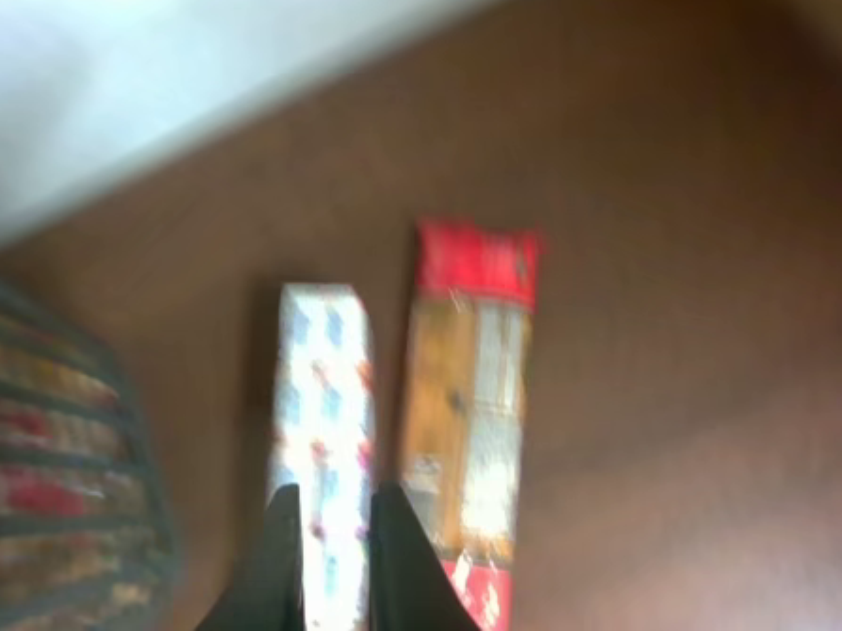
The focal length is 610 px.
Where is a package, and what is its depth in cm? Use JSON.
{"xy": [473, 304], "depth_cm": 45.6}
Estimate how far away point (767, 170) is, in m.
0.476
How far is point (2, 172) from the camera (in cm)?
52.5
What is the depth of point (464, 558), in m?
0.410
